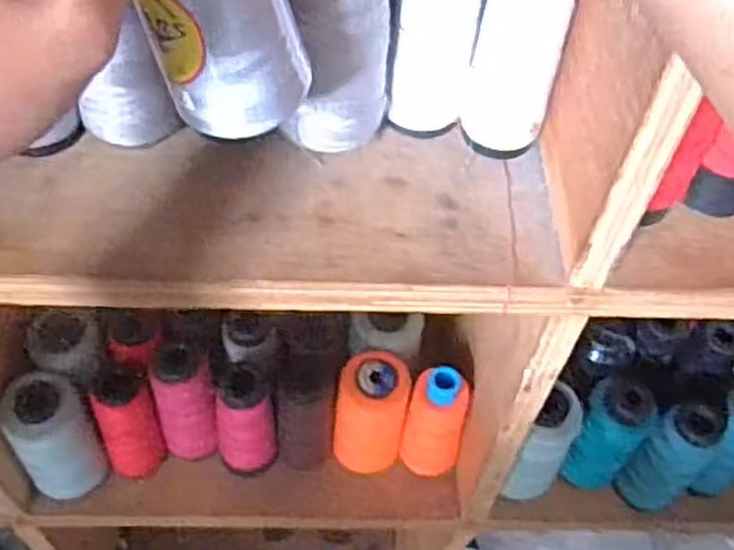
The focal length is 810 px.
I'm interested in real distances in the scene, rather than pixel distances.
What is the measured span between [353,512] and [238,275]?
0.344 metres

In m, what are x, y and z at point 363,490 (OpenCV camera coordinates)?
(-0.003, 0.170, 0.642)

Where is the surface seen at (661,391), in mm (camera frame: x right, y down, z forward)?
(204, 81, 567)

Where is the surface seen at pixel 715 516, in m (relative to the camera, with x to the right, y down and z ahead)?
(0.270, 0.188, 0.633)

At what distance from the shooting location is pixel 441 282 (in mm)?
366

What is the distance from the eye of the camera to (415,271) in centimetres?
36.6

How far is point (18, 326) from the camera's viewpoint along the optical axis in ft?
1.866

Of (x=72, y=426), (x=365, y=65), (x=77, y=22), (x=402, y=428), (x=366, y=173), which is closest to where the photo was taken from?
(x=77, y=22)

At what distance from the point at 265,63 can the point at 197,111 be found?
1.26 inches

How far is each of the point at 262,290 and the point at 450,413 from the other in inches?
10.65

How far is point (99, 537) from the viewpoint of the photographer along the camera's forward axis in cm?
89.8

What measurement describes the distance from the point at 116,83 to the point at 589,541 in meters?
0.557

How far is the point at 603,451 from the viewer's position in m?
0.589

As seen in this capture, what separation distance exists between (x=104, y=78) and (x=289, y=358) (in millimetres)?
270

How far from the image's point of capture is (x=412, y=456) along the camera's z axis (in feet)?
2.046

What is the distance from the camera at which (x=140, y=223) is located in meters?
0.375

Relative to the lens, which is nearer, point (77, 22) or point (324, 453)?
point (77, 22)

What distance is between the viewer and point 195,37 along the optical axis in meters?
0.267

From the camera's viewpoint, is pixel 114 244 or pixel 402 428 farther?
pixel 402 428

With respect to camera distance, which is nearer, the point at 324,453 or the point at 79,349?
the point at 79,349

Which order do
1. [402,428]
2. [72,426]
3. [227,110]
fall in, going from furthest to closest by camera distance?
[402,428], [72,426], [227,110]

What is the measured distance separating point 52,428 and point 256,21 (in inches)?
14.29

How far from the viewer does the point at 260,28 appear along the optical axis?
0.282 metres
